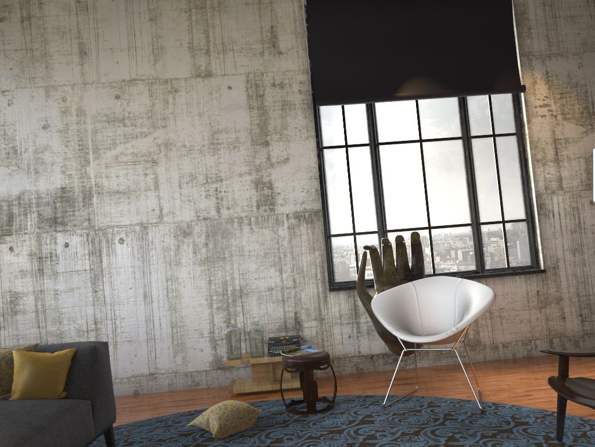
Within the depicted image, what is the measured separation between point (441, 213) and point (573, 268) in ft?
5.38

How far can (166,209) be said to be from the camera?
5.80 m

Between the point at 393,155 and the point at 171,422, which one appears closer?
the point at 171,422

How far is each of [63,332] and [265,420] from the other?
9.13 feet

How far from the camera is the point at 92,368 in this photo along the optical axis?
327 centimetres

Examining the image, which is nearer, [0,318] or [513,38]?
[0,318]

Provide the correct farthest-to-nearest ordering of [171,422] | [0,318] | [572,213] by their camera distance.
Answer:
[572,213] → [0,318] → [171,422]

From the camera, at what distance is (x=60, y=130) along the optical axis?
19.1 ft

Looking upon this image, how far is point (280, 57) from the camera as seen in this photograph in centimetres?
599

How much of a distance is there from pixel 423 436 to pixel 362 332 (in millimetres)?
2359

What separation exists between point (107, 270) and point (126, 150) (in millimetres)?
1371

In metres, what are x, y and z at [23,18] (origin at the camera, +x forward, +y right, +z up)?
(5.88, -3.13, 2.52)

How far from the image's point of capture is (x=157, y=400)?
5.25 metres

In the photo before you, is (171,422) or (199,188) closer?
(171,422)

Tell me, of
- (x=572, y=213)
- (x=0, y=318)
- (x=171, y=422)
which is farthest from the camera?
(x=572, y=213)

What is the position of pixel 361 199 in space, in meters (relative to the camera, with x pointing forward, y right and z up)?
(6.03, 0.75, 0.47)

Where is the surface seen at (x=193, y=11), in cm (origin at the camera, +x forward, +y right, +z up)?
(598, -120, 265)

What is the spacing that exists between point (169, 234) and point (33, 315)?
1.71m

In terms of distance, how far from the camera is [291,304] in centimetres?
580

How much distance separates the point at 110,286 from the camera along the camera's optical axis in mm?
5719

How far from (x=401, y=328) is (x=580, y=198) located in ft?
10.5

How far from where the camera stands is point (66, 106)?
5.83m

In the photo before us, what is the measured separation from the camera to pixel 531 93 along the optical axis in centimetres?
610
